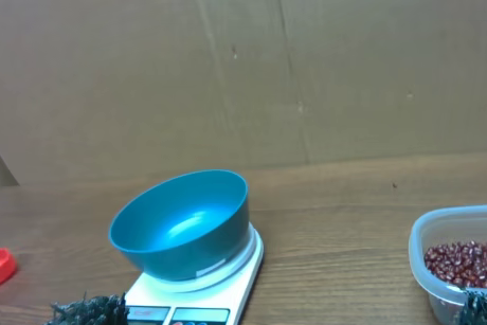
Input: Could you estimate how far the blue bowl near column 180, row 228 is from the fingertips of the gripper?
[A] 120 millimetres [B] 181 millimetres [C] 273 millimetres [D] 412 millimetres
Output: D
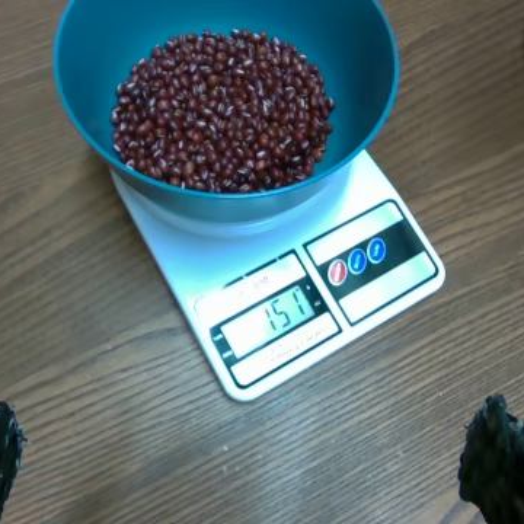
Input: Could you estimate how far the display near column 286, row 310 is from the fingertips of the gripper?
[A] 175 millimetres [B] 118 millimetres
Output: A
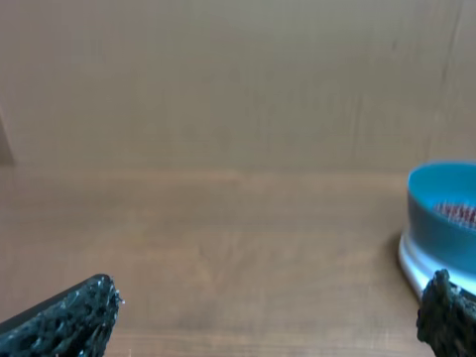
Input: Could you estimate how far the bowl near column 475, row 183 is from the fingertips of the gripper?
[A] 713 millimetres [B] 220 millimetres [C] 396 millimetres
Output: C
